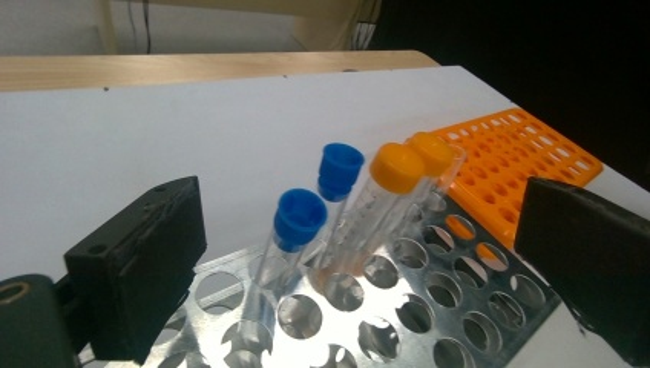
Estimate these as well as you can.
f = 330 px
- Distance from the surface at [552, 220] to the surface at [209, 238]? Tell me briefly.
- About 8.1 in apart.
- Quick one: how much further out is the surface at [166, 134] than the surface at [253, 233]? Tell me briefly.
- The gap is 1.9 in.
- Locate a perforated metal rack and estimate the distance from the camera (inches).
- [430, 307], 6.0 in
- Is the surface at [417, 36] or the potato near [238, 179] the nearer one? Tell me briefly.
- This image doesn't seem to have a potato in it.
